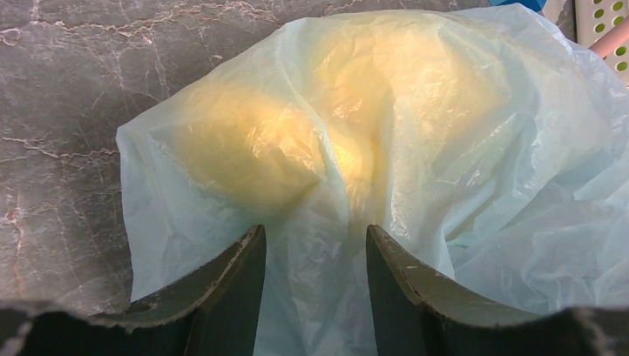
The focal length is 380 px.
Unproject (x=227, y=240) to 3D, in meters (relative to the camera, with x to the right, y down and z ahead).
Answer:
(-0.032, 0.023, 0.140)

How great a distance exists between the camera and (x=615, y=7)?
0.36 metres

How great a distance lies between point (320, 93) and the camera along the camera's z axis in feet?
0.49

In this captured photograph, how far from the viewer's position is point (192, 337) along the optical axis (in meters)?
0.06

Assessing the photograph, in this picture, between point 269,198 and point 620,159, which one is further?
point 620,159

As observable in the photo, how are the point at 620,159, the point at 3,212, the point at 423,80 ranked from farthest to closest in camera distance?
1. the point at 620,159
2. the point at 423,80
3. the point at 3,212

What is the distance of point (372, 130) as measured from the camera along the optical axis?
0.15m

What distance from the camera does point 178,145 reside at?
12.9 centimetres

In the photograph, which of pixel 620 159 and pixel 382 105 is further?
pixel 620 159

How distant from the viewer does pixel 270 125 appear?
0.437 ft

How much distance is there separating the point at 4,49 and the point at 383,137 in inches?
5.51

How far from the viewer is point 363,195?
5.84 inches

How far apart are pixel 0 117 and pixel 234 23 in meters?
0.10

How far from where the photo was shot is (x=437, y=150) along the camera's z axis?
6.21 inches

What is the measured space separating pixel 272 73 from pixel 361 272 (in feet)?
0.27

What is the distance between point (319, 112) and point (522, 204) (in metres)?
0.10

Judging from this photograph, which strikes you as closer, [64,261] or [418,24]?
[64,261]

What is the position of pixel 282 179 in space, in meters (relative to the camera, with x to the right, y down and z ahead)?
(-0.011, 0.001, 0.138)

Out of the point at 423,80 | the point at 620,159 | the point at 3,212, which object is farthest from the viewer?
the point at 620,159

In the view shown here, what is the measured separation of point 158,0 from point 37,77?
0.06 metres

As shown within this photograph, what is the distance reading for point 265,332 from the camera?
15.2 centimetres

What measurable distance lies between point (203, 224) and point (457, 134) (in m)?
0.11

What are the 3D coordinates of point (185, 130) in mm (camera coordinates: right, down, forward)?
(-44, -16, 128)
